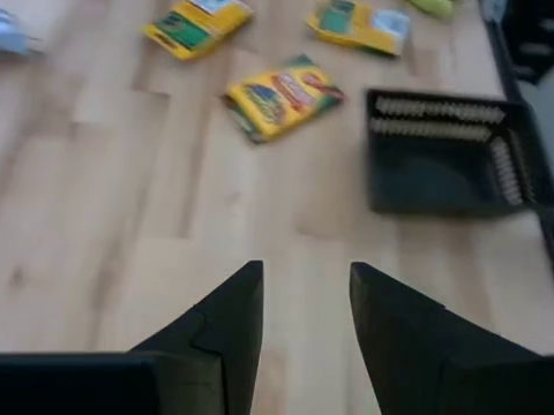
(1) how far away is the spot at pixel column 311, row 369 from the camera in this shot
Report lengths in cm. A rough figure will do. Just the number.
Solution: 28
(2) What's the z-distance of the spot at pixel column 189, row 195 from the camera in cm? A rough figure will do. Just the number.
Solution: 34
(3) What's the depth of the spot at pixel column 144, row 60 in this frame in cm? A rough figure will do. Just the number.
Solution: 40
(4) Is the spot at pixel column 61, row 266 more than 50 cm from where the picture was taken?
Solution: no
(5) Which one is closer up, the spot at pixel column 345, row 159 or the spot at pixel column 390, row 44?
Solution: spot at pixel column 345, row 159
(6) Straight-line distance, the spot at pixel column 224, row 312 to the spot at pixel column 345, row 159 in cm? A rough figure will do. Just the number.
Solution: 31
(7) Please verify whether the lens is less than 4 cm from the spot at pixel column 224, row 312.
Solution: no
